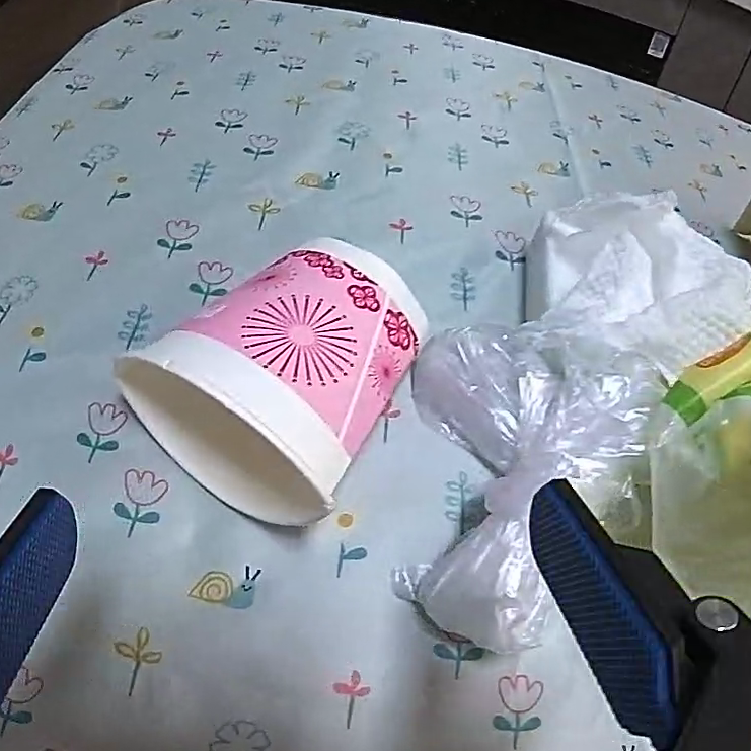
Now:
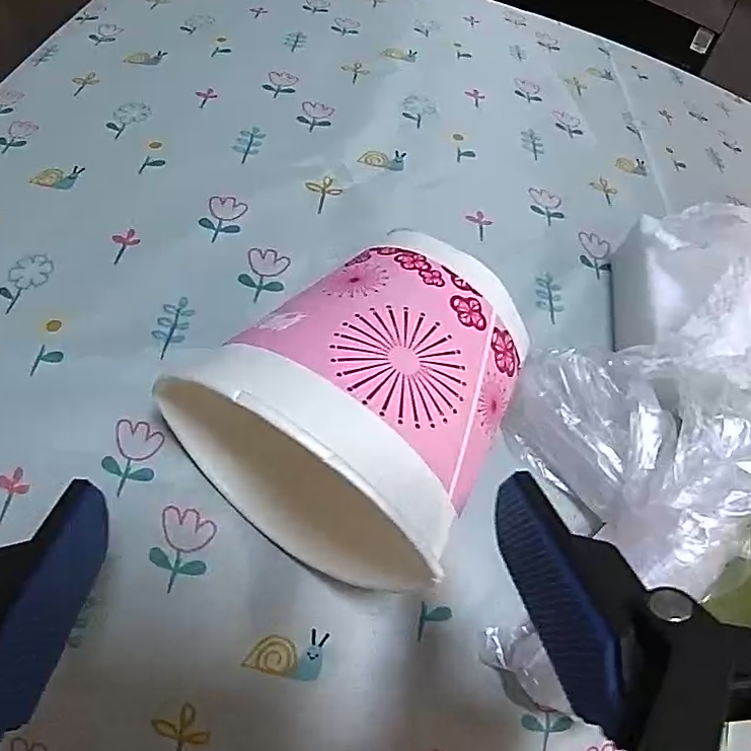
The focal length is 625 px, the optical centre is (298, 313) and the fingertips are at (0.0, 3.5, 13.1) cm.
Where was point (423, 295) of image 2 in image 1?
[323, 285]
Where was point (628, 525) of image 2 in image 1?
[517, 473]
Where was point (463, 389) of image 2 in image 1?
[354, 357]
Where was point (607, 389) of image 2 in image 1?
[501, 359]
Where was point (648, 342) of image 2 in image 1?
[540, 317]
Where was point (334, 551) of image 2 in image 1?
[260, 498]
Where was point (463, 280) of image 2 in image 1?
[361, 272]
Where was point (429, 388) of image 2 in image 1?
[322, 356]
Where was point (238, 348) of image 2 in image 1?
[177, 334]
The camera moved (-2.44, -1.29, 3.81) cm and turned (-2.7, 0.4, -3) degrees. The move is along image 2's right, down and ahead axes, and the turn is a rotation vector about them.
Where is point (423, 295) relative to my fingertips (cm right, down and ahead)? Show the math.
Match in image 1: (323, 285)
Lens distortion: small
Without the rotation = (323, 285) rotated by (2.7, -0.4, 3) degrees = (321, 257)
Parallax in x = 321 - 423 = -102 px
Pixels from centre = 321 - 298 = 23 px
Depth = (focal length * move right - pixels from centre * move ahead) / parallax = (625 * (-2.44) - 23 * 3.81) / (-102) = (-1525 - 87.63) / (-102) = -1612.63 / (-102) = 15.8 cm
Right of the camera = (x - centre x) * depth / focal length = (423 - 298) * 15.8 / 625 = 3.2 cm
Down from the camera = (y - centre y) * depth / focal length = (295 - 313) * 15.8 / 625 = -0.5 cm
Offset = (right, down, depth) - fingertips = (3.2, -0.5, 15.8) - (0.0, 3.5, 13.1) = (3.2, -4.0, 2.7) cm
Is that point where the fingertips would close? no
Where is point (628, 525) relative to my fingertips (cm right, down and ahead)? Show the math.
Match in image 1: (517, 473)
Lens distortion: too large to triangulate
Depth by eye ~ 13.7 cm
Right of the camera ~ 8.5 cm
Down from the camera ~ 5.4 cm
Offset = (right, down, depth) - fingertips = (8.5, 5.4, 13.7) - (0.0, 3.5, 13.1) = (8.5, 1.9, 0.6) cm
Is that point where the fingertips would close? no
